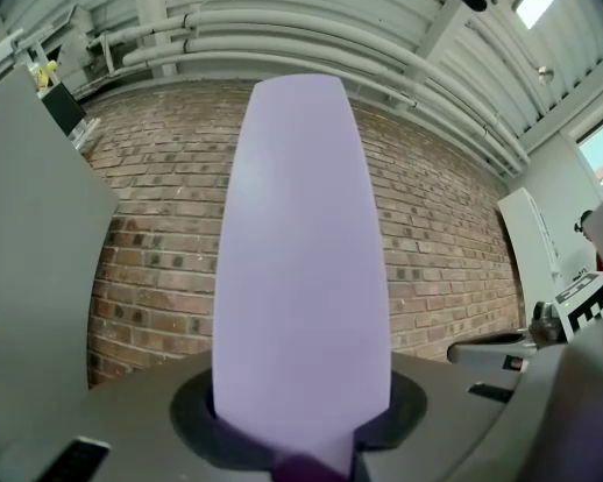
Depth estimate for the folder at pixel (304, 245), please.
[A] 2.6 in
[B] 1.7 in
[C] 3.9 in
[A] 2.6 in
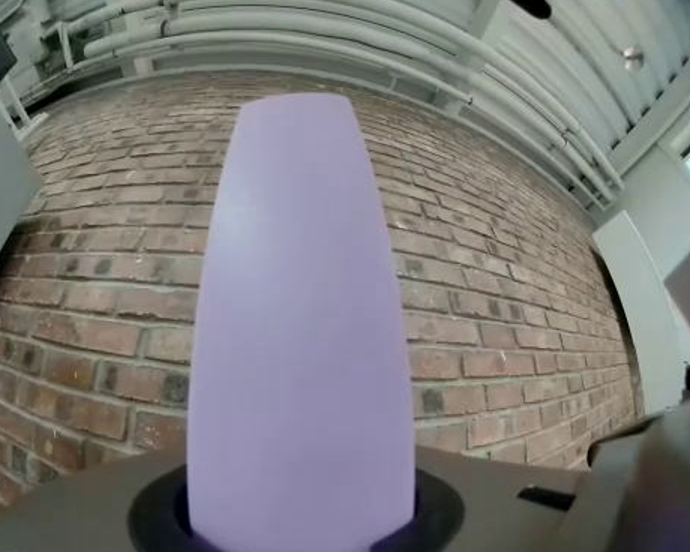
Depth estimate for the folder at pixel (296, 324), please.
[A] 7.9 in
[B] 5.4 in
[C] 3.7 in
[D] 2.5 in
[D] 2.5 in
